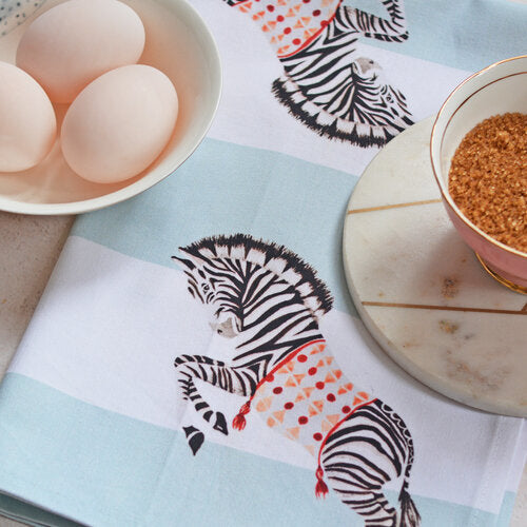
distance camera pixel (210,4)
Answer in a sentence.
Along the camera's viewing axis, pixel (210,4) is 19.2 in out.
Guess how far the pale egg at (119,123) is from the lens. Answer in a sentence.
From where the picture was taken, the pale egg at (119,123) is about 15.8 in away.
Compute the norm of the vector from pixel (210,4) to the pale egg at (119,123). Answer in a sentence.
The Euclidean distance from pixel (210,4) to the pale egg at (119,123) measures 4.6 in.
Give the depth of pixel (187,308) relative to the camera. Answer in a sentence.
The camera sees pixel (187,308) at a depth of 16.6 in.
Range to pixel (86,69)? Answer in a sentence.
In this image, the depth of pixel (86,69) is roughly 16.6 in.
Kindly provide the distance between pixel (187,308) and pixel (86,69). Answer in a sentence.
As the crow flies, pixel (187,308) to pixel (86,69) is 4.4 in.
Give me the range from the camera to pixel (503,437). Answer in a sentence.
The camera is separated from pixel (503,437) by 15.6 in.
